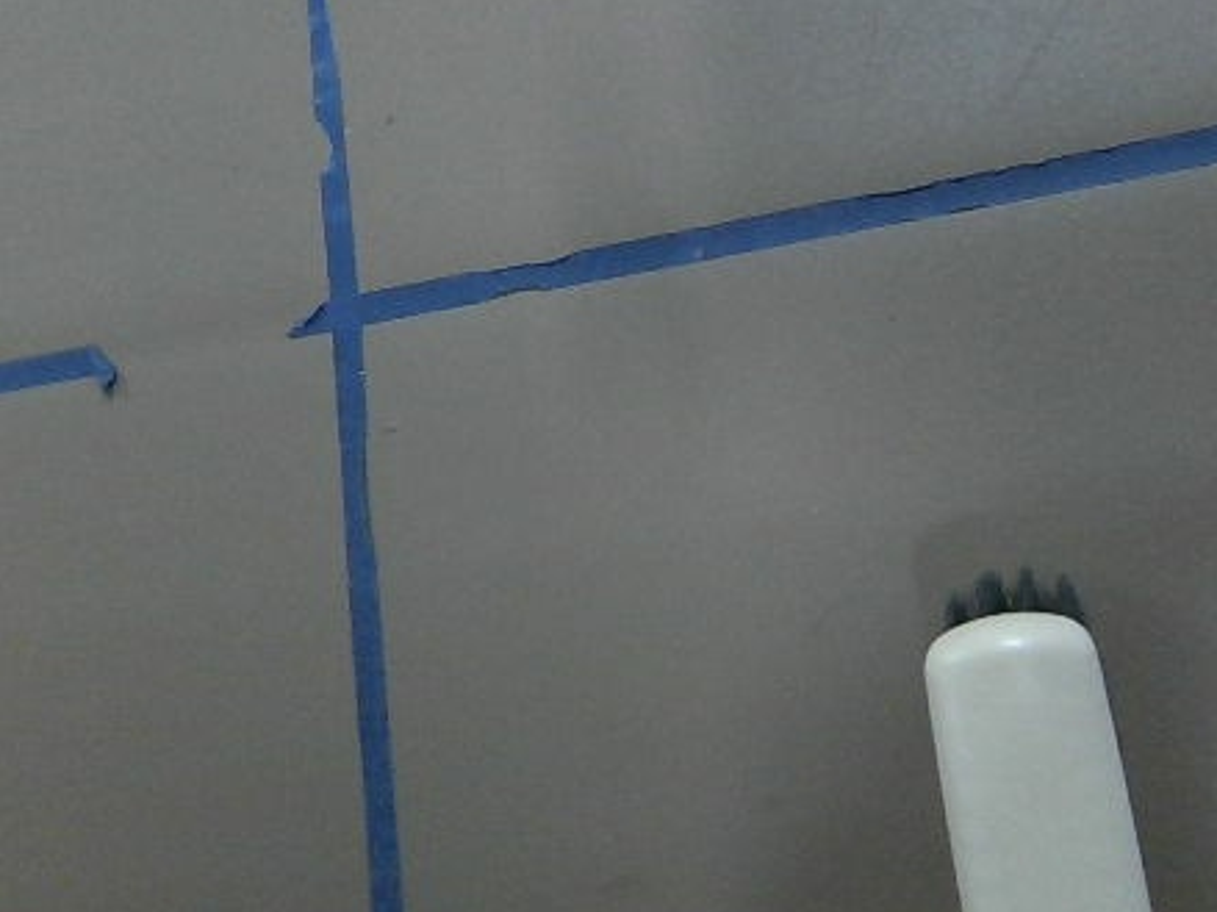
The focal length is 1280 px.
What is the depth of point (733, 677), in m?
0.353
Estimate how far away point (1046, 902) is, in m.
0.277
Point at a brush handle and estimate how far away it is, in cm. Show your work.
Location: (1046, 846)
Opposite edges: (946, 801), (1120, 770)
Apparent size = √((1120 − 946)² + (801 − 770)²) = 177 px
Physical size ≈ 3.9 cm
Distance = focal length × physical size ÷ apparent size = 1280 × 3.9 ÷ 177 = 28.2 cm
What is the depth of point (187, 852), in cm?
38.0
